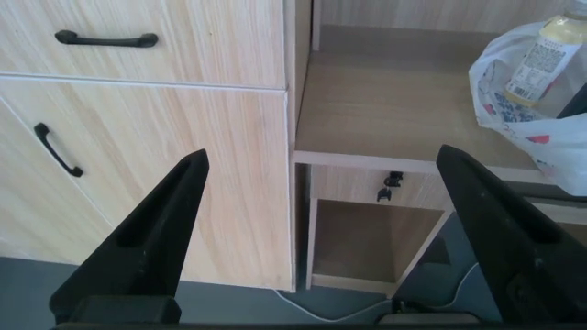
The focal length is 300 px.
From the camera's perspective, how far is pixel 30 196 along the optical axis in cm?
74.8

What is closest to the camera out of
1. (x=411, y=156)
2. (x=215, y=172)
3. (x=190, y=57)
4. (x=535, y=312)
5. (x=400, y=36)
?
(x=535, y=312)

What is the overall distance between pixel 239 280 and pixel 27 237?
67.3 cm

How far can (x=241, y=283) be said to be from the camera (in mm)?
1010

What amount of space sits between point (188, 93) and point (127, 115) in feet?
0.427

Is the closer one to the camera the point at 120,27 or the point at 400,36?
the point at 120,27

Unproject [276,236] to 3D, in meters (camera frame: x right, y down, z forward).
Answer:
(-0.046, 0.149, 0.742)

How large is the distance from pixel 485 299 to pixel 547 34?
2.943ft

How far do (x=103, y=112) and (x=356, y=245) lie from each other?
83.9 cm

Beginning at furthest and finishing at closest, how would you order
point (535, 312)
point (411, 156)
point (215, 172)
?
point (215, 172) > point (411, 156) > point (535, 312)

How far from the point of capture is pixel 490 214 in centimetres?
9.7

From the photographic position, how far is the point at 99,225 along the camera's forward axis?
32.25 inches

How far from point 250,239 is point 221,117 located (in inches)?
15.31

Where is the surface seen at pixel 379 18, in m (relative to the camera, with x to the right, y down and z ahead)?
(0.212, -0.396, 0.772)

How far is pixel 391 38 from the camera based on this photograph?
74.9 cm

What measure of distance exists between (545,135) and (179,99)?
540mm

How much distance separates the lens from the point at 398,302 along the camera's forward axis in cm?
106.1

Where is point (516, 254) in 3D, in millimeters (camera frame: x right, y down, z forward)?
(61, 22, 85)

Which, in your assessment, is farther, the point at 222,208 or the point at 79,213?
the point at 79,213

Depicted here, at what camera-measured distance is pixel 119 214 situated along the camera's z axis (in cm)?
75.7

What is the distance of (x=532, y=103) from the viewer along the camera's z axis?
57.5 centimetres

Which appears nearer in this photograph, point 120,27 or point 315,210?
point 120,27

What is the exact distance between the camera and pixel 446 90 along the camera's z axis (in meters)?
0.617
